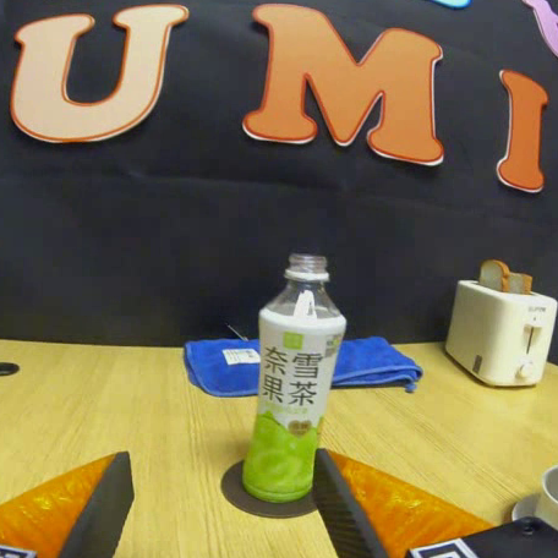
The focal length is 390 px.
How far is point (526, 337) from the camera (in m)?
0.48
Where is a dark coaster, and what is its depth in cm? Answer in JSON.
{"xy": [234, 494], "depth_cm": 31.9}
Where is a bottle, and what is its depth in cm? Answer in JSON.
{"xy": [295, 384], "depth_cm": 26.4}
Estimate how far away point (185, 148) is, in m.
0.59
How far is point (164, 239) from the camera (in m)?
0.63
